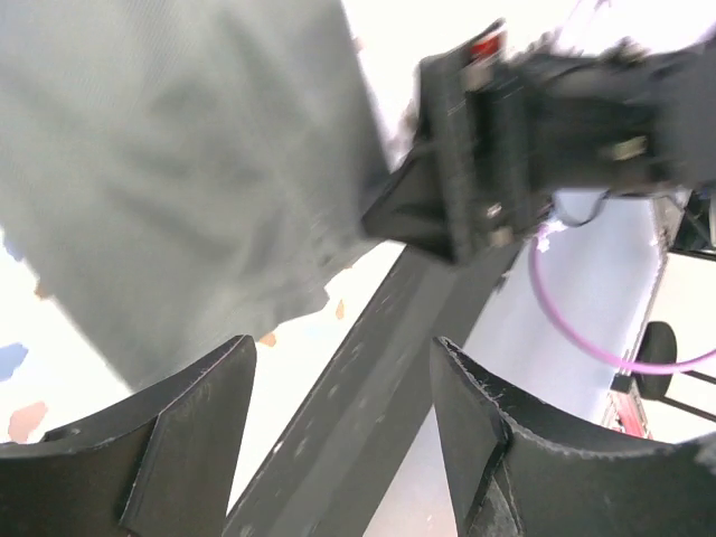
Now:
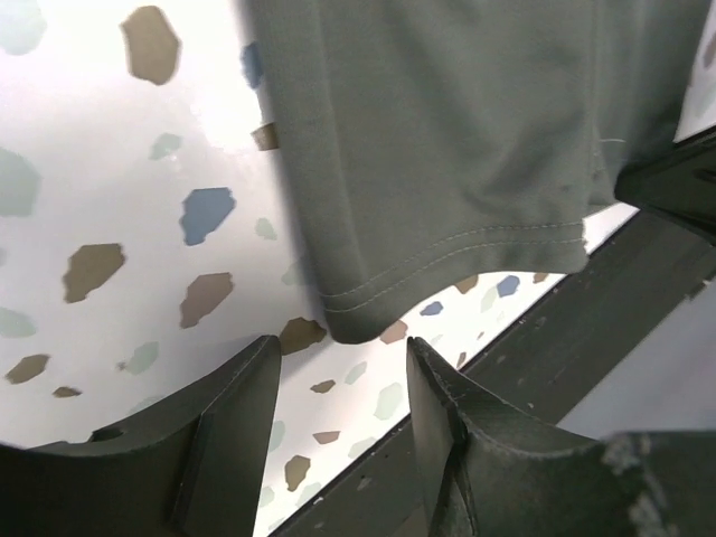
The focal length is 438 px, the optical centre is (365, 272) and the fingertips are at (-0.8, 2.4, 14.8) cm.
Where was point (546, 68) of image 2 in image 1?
[248, 185]
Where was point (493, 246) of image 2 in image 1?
[270, 307]
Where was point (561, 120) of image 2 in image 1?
[272, 215]
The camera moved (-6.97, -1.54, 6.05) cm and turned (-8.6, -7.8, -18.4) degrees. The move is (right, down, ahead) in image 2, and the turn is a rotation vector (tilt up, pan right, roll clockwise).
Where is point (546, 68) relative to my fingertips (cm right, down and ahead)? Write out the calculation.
In image 1: (248, 185)
Lens distortion: small
Corrected for the turn = (248, 185) rotated by (8.6, 7.8, 18.4) degrees = (350, 93)
Disparity in x = 350 - 546 = -196 px
Pixels from centre = 350 - 365 = -15 px
Depth = (focal length × move right - pixels from centre × move ahead) / disparity = (438 × (-6.97) - (-15) × 6.05) / (-196) = (-3052.86 - (-90.75)) / (-196) = -2962.11 / (-196) = 15.1 cm
Right of the camera = (x - centre x) × depth / focal length = (546 - 365) × 15.1 / 438 = 6.2 cm
Down from the camera = (y - centre y) × depth / focal length = (68 - 272) × 15.1 / 438 = -7.0 cm
Offset = (right, down, depth) - fingertips = (6.2, -7.0, 15.1) - (-0.8, 2.4, 14.8) = (7.0, -9.4, 0.3) cm
Between the fingers? no
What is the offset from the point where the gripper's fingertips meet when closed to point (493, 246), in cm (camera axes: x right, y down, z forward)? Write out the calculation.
In image 1: (270, 307)
Lens distortion: small
Corrected for the turn = (270, 307) rotated by (8.6, 7.8, 18.4) degrees = (334, 220)
Disparity in x = 334 - 493 = -159 px
Pixels from centre = 334 - 365 = -31 px
Depth = (focal length × move right - pixels from centre × move ahead) / disparity = (438 × (-6.97) - (-31) × 6.05) / (-159) = (-3052.86 - (-187.55)) / (-159) = -2865.31 / (-159) = 18.0 cm
Right of the camera = (x - centre x) × depth / focal length = (493 - 365) × 18.0 / 438 = 5.3 cm
Down from the camera = (y - centre y) × depth / focal length = (246 - 272) × 18.0 / 438 = -1.1 cm
Offset = (right, down, depth) - fingertips = (5.3, -1.1, 18.0) - (-0.8, 2.4, 14.8) = (6.1, -3.5, 3.2) cm
Between the fingers? no
